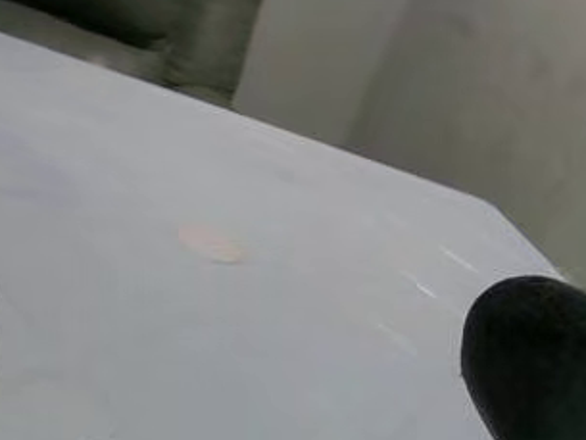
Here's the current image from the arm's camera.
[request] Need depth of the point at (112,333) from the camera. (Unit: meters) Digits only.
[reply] 0.33
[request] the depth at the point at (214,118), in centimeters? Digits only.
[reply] 81
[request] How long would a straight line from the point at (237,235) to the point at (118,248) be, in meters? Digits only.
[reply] 0.11
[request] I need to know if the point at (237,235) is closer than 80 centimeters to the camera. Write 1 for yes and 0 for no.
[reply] 1
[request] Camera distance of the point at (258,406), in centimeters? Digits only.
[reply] 33
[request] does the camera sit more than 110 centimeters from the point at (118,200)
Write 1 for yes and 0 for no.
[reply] 0
